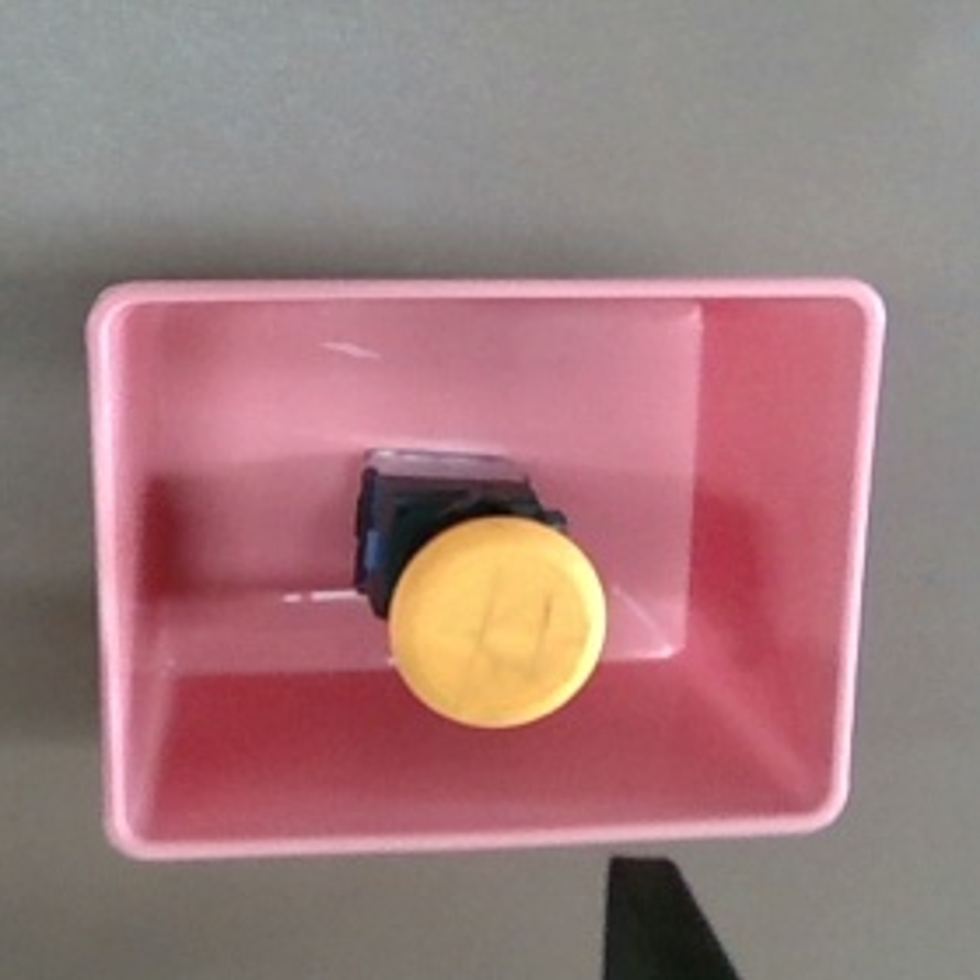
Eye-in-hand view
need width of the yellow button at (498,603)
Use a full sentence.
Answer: Edge to edge, the yellow button at (498,603) spans 3.8 centimetres.
